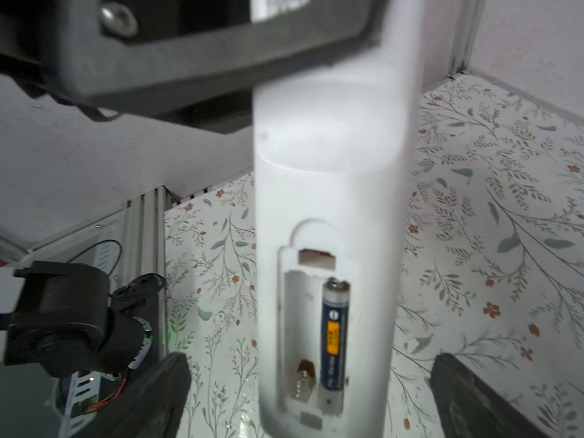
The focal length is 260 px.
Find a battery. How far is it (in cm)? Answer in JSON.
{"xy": [335, 294], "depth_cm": 7.7}
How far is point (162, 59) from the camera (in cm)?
6.4
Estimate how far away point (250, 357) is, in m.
0.310
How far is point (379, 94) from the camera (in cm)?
6.2
